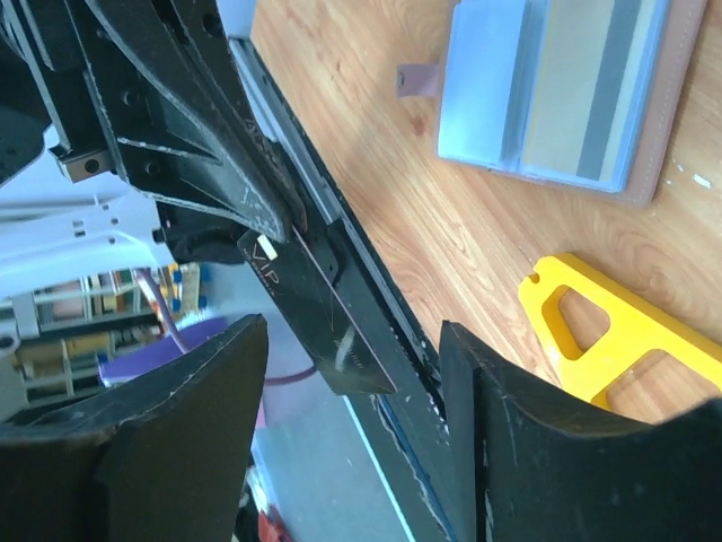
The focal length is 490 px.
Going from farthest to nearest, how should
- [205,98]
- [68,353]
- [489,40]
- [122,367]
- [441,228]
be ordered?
[68,353] > [122,367] > [441,228] > [489,40] > [205,98]

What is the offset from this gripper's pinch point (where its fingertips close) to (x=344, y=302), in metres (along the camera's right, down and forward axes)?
(-0.013, 0.014, 0.336)

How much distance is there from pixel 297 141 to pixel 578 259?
365 millimetres

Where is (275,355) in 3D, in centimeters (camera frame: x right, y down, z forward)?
(-11.6, 11.6, 67.0)

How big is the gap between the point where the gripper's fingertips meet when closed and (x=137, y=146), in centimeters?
11.9

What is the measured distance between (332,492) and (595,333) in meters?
0.418

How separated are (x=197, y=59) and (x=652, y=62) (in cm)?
18.9

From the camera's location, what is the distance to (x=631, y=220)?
0.232 meters

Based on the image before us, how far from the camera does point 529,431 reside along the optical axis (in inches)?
2.51

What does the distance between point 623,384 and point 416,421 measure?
197 mm

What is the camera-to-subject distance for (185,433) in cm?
8.5

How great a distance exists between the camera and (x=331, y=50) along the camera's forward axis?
0.448 metres

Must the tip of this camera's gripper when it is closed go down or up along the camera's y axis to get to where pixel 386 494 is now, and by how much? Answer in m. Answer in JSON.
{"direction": "down", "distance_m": 0.194}

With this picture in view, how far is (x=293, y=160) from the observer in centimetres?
54.2

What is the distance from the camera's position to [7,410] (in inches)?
30.46

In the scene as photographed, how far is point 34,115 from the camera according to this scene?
253 millimetres

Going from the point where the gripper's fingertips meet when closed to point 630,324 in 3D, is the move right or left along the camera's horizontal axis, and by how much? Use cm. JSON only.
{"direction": "right", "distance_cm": 12.9}

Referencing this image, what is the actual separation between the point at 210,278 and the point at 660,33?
81.2 centimetres

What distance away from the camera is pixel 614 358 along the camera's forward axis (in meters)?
0.232

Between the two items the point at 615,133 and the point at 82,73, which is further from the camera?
the point at 615,133

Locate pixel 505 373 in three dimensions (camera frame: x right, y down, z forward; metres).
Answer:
(0.029, 0.020, 0.096)

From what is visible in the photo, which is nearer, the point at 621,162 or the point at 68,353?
the point at 621,162

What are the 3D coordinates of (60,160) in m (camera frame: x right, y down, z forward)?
(-0.119, -0.044, 0.193)

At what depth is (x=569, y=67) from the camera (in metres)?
0.239

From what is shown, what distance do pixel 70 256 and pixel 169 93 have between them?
315 millimetres

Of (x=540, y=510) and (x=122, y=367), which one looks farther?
(x=122, y=367)

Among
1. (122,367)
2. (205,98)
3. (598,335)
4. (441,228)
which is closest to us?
(205,98)
